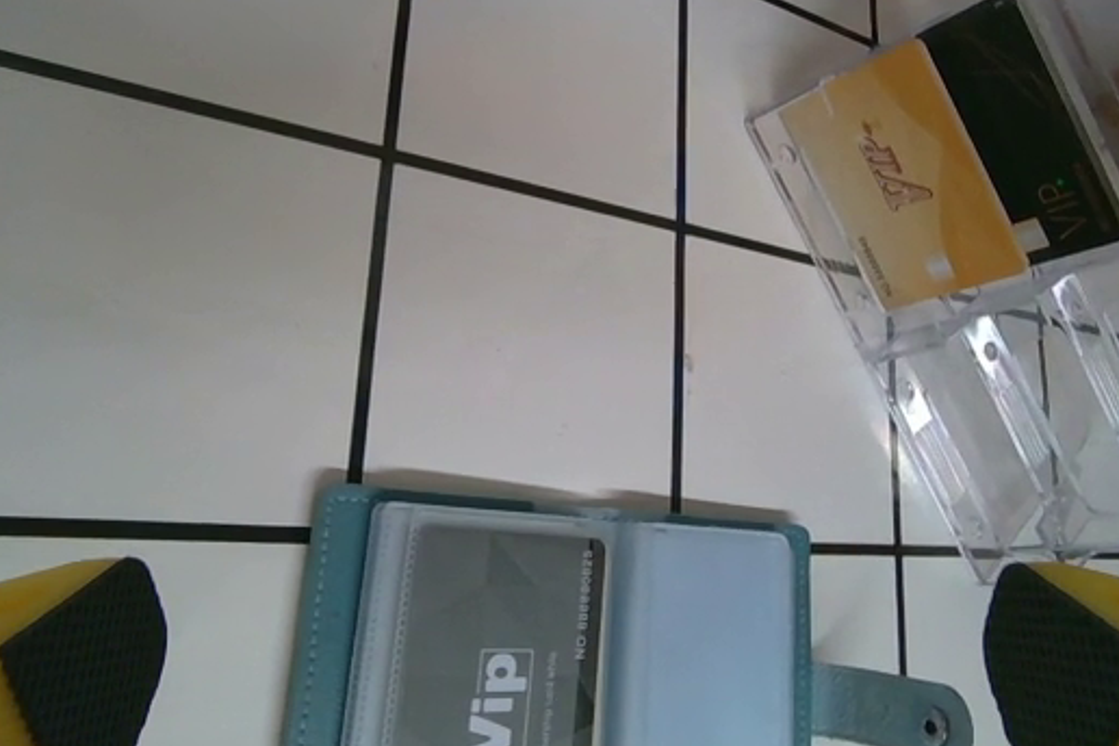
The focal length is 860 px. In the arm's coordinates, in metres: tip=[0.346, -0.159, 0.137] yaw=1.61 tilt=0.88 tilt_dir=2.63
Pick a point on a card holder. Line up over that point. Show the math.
Card holder: at (697, 675)
Where the gripper would land: (279, 552)
Error right in the image ≈ 0.116 m
Error up in the image ≈ -0.035 m
Image right, in the arm's axes = (cos(yaw), sin(yaw)) = (cos(1.61), sin(1.61)) = (-0.039, 0.999)
Image up, in the arm's axes = (-sin(yaw), cos(yaw)) = (-0.999, -0.039)
Move = error right * image right + error up * image up = 0.116 * (-0.039, 0.999) + (-0.035) * (-0.999, -0.039) = (0.030, 0.117) m
Target = tip + move = (0.346, -0.159) + (0.030, 0.117) = (0.376, -0.042) m
Distance to move = sqrt(0.030^2 + 0.117^2) = 0.121 m
Lined up to begin with (within 0.02 m)? 0.121 >= 0.02, so no
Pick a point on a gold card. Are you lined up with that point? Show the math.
Gold card: at (909, 176)
Where the gripper would land: (279, 552)
Error right in the image ≈ 0.191 m
Error up in the image ≈ 0.121 m
Image right, in the arm's axes = (cos(yaw), sin(yaw)) = (cos(1.61), sin(1.61)) = (-0.039, 0.999)
Image up, in the arm's axes = (-sin(yaw), cos(yaw)) = (-0.999, -0.039)
Move = error right * image right + error up * image up = 0.191 * (-0.039, 0.999) + 0.121 * (-0.999, -0.039) = (-0.128, 0.186) m
Target = tip + move = (0.346, -0.159) + (-0.128, 0.186) = (0.218, 0.027) m
Distance to move = sqrt((-0.128)^2 + 0.186^2) = 0.226 m
Lined up (within 0.02 m)? 0.226 >= 0.02, so no
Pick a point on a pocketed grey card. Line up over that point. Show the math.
Pocketed grey card: at (486, 675)
Where the gripper would land: (279, 552)
Error right in the image ≈ 0.049 m
Error up in the image ≈ -0.029 m
Image right, in the arm's axes = (cos(yaw), sin(yaw)) = (cos(1.61), sin(1.61)) = (-0.039, 0.999)
Image up, in the arm's axes = (-sin(yaw), cos(yaw)) = (-0.999, -0.039)
Move = error right * image right + error up * image up = 0.049 * (-0.039, 0.999) + (-0.029) * (-0.999, -0.039) = (0.027, 0.050) m
Target = tip + move = (0.346, -0.159) + (0.027, 0.050) = (0.373, -0.109) m
Distance to move = sqrt(0.027^2 + 0.050^2) = 0.057 m
Lined up to begin with (within 0.02 m)? 0.057 >= 0.02, so no
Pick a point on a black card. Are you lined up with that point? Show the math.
Black card: at (1033, 122)
Where the gripper would land: (279, 552)
Error right in the image ≈ 0.208 m
Error up in the image ≈ 0.131 m
Image right, in the arm's axes = (cos(yaw), sin(yaw)) = (cos(1.61), sin(1.61)) = (-0.039, 0.999)
Image up, in the arm's axes = (-sin(yaw), cos(yaw)) = (-0.999, -0.039)
Move = error right * image right + error up * image up = 0.208 * (-0.039, 0.999) + 0.131 * (-0.999, -0.039) = (-0.139, 0.203) m
Target = tip + move = (0.346, -0.159) + (-0.139, 0.203) = (0.207, 0.044) m
Distance to move = sqrt((-0.139)^2 + 0.203^2) = 0.246 m
Lined up (within 0.02 m)? 0.246 >= 0.02, so no
